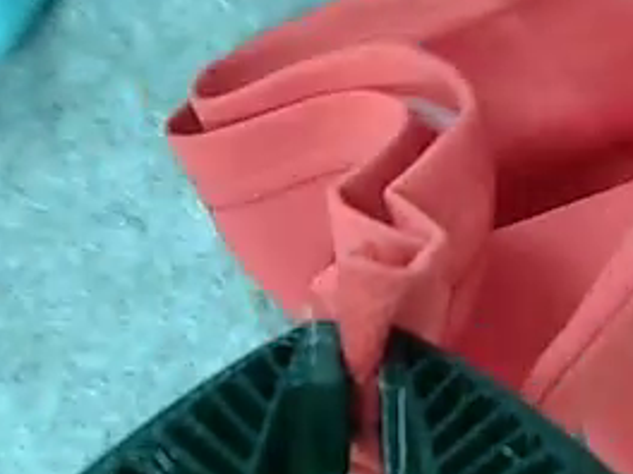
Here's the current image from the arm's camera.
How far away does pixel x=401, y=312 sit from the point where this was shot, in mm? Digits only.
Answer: 142
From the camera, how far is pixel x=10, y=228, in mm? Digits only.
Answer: 256
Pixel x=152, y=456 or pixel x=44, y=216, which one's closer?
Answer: pixel x=152, y=456
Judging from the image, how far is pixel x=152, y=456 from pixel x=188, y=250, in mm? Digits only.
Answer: 147
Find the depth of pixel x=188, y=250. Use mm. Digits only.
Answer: 253
